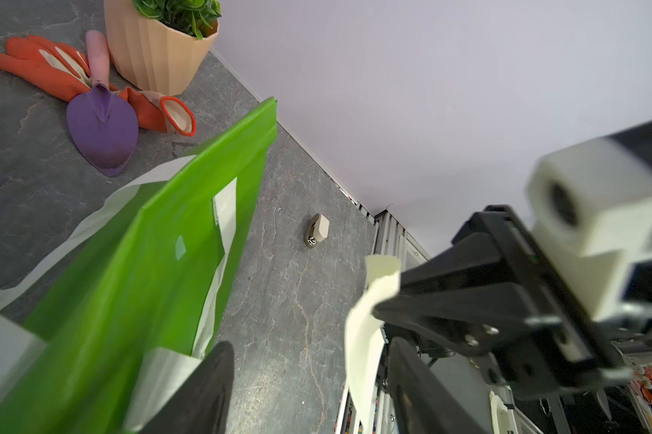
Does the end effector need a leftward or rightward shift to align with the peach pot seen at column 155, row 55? left
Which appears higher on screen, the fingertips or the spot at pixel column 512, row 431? the fingertips
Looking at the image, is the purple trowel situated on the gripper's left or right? left
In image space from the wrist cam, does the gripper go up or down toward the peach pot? up
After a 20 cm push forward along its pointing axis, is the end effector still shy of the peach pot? yes
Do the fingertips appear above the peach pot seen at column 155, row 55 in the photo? no
